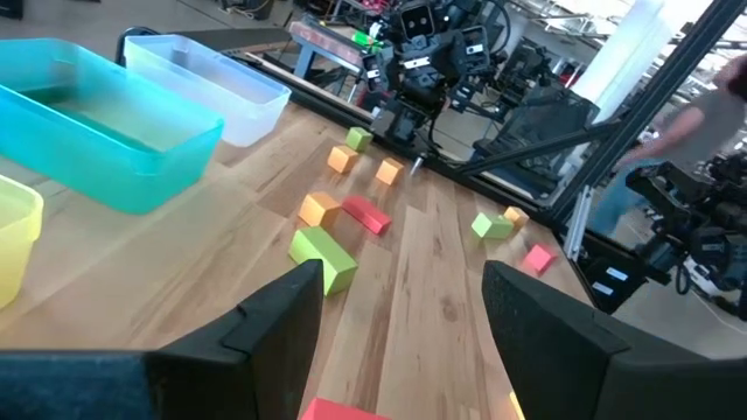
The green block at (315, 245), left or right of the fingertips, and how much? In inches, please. left 2.6 inches
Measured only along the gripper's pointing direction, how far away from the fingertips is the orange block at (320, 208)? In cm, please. about 28.2 centimeters
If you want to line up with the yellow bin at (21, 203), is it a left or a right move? left
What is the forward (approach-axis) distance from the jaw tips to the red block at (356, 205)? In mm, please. about 350 millimeters
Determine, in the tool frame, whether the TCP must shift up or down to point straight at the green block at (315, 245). down
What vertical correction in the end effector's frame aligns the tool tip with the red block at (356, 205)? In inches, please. down 3.8 inches
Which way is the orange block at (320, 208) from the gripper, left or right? left
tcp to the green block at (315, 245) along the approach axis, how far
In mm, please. about 214 millimeters
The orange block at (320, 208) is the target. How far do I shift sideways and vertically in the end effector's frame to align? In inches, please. left 2.8 inches / down 3.0 inches
